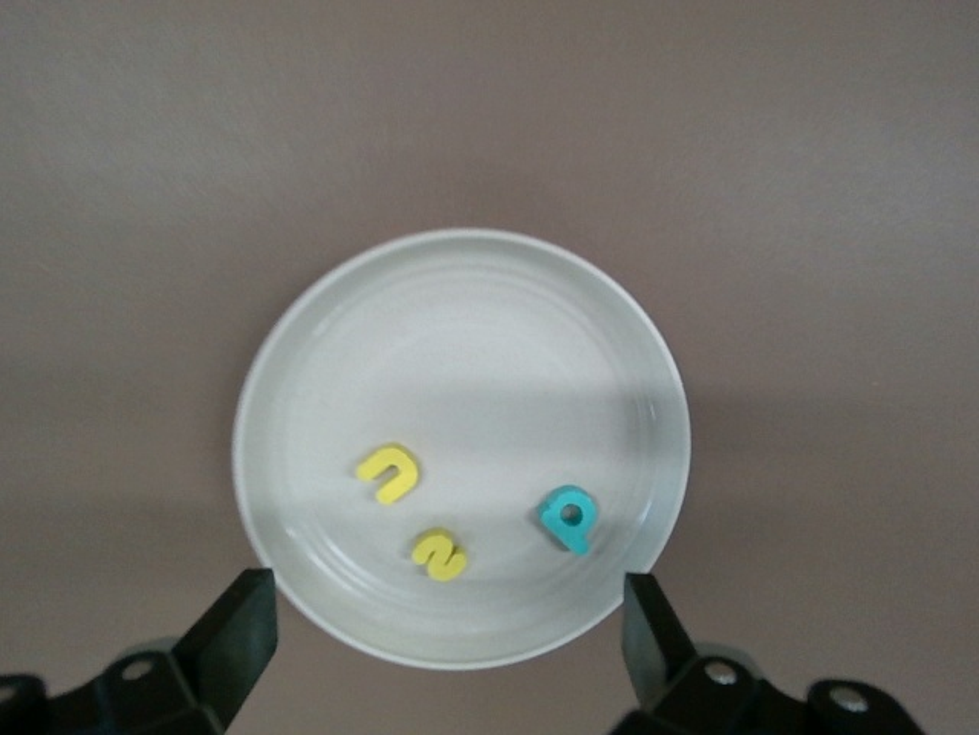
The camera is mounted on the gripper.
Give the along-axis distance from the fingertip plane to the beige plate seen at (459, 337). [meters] Approx. 0.113 m.
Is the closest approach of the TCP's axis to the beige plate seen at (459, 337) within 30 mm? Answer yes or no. No.
